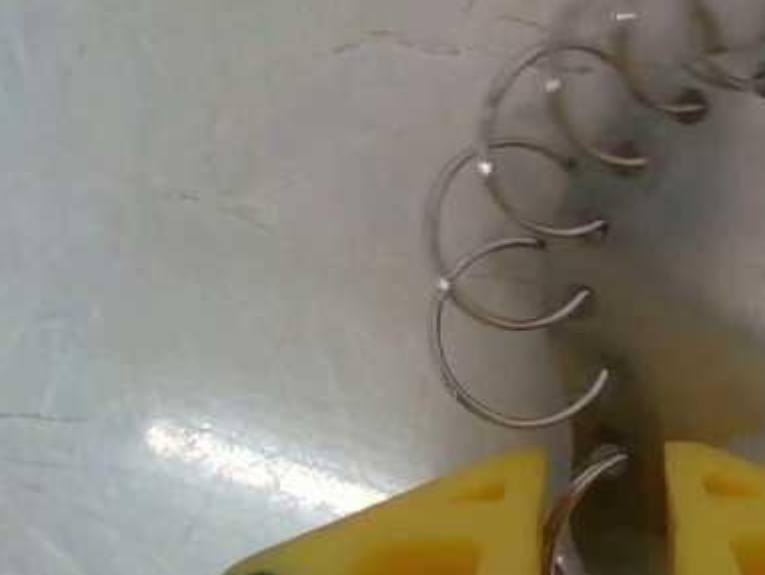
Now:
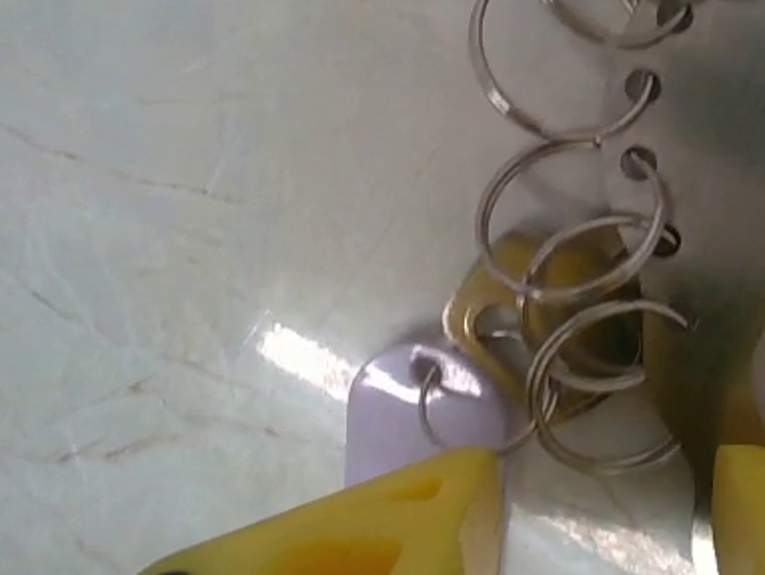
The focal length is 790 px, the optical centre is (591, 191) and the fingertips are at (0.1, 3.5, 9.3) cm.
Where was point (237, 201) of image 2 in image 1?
[79, 419]
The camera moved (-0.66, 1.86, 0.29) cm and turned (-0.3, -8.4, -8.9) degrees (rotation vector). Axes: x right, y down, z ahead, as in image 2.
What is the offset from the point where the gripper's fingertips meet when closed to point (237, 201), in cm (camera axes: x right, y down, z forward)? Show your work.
Match in image 1: (79, 419)
Lens distortion: small
Corrected for the turn = (79, 419) rotated by (0.3, 8.4, 8.9) degrees = (205, 330)
Parallax in y = 330 - 201 = 129 px
Pixels from centre = 330 - 191 = 139 px
Depth = (focal length * move down - pixels from centre * move ahead) / parallax = (790 * 1.86 - 139 * 0.29) / 129 = (1469.4 - 40.31) / 129 = 1429.09 / 129 = 11.1 cm
Right of the camera = (x - centre x) * depth / focal length = (237 - 591) * 11.1 / 790 = -5.0 cm
Down from the camera = (y - centre y) * depth / focal length = (201 - 191) * 11.1 / 790 = 0.1 cm
Offset = (right, down, depth) - fingertips = (-5.0, 0.1, 11.1) - (0.1, 3.5, 9.3) = (-5.1, -3.4, 1.8) cm
Would the fingertips close on that exact spot? no
